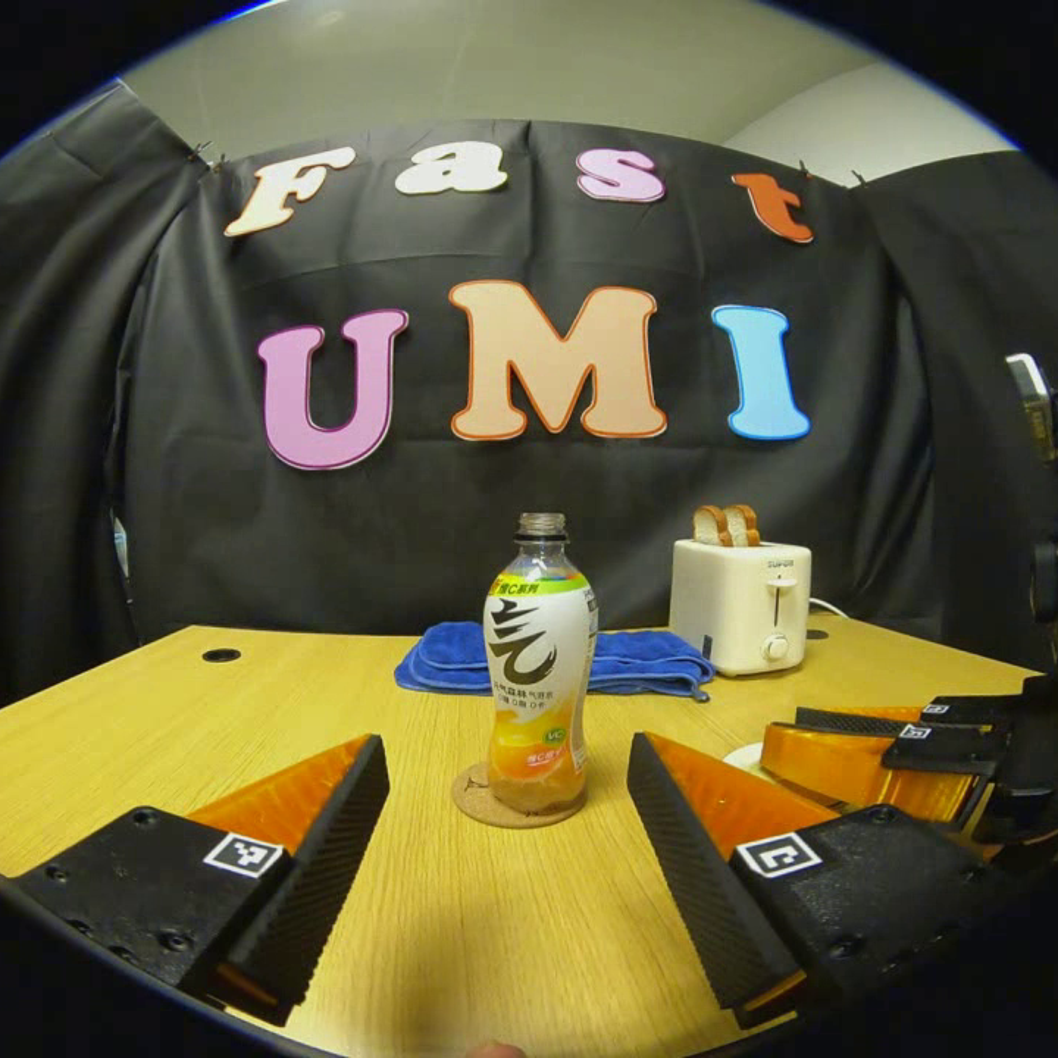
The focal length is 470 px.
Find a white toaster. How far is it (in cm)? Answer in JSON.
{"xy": [738, 585], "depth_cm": 46.2}
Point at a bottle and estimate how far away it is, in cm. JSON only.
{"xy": [542, 604], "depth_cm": 22.5}
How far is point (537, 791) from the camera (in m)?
0.239
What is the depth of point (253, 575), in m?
0.709
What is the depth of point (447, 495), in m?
0.726
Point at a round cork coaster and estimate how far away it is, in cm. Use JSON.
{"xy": [470, 791], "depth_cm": 27.2}
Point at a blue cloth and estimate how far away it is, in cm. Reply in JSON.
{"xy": [647, 663], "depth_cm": 47.3}
